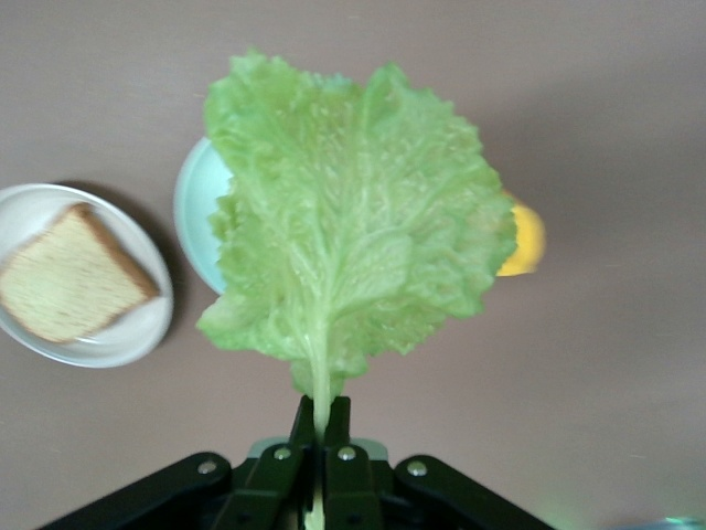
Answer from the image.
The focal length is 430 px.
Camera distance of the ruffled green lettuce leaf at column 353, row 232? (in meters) about 0.163 meters
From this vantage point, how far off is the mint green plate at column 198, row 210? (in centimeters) about 39.3 centimeters
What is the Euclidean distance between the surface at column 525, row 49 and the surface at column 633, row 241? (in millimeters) about 208 millimeters
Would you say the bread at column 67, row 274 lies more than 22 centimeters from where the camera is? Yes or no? yes
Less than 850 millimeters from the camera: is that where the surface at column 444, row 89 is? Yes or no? yes
